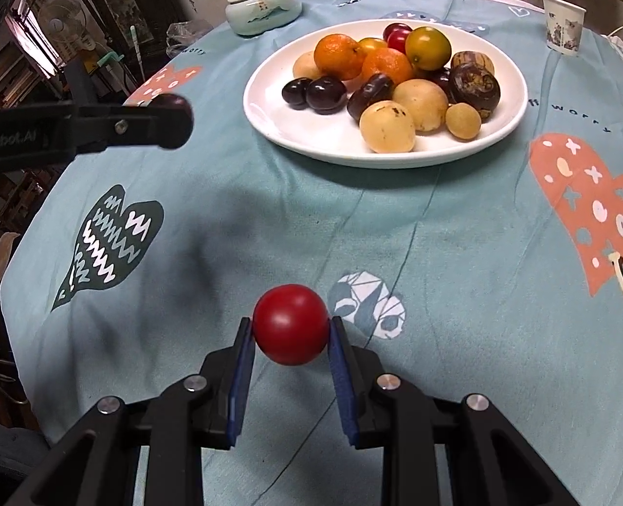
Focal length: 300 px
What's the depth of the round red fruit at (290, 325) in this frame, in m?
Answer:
0.109 m.
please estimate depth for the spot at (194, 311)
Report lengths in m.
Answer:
0.181 m.
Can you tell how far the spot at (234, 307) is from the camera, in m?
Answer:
0.176 m.
